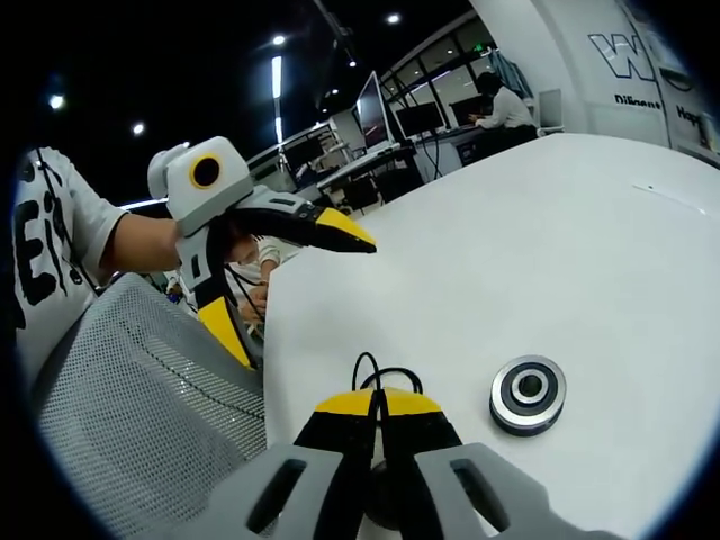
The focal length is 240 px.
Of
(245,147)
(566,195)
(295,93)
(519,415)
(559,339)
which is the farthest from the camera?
(245,147)

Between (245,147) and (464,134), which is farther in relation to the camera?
(245,147)

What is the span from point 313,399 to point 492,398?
13.1cm

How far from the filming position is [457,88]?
2.689 metres

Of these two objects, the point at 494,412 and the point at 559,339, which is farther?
the point at 559,339

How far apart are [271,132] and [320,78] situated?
5.580 ft

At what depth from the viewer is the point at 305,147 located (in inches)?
120.37

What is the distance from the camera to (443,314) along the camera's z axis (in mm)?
187

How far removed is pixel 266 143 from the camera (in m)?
4.371

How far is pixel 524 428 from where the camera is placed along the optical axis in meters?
0.078

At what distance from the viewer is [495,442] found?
0.290 feet

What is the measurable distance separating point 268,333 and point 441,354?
222mm

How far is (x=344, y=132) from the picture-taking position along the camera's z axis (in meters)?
4.622

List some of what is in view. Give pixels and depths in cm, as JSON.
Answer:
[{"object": "bare metal wheel", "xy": [525, 393], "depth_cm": 9.0}]

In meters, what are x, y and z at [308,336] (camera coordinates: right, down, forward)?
(-0.065, 0.064, 0.240)

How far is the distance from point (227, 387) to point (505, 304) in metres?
0.261

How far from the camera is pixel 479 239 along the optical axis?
257 mm

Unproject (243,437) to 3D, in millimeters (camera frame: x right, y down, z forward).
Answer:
(-109, 139, 149)
